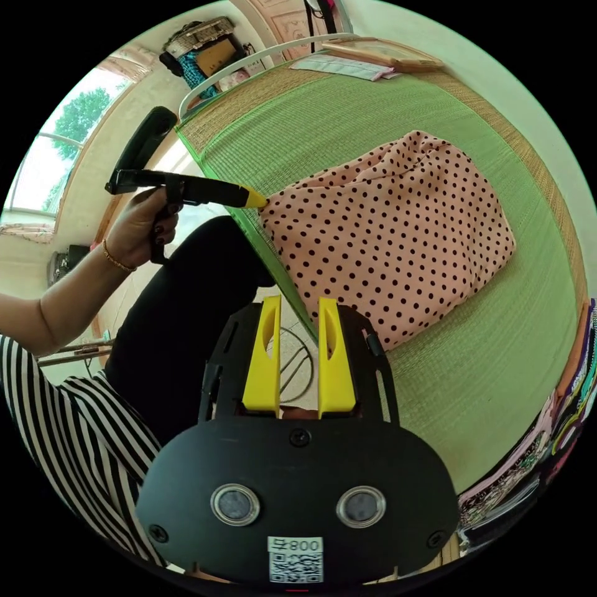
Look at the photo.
Q: Depth comparison between the surface at <303, 378> and the surface at <349, 388>: which is farther? Reply in plain English.
A: Between the surface at <303, 378> and the surface at <349, 388>, the greater distance from the camera belongs to the surface at <303, 378>.
Q: Going by depth from the camera, is the surface at <329, 384> the nearer one relative to the surface at <331, 170>?
A: yes
Q: what is distance of the surface at <257, 396> to the camera
Measure in cm. Reply in plain English.
A: In camera coordinates, the surface at <257, 396> has a depth of 6.2 centimeters.
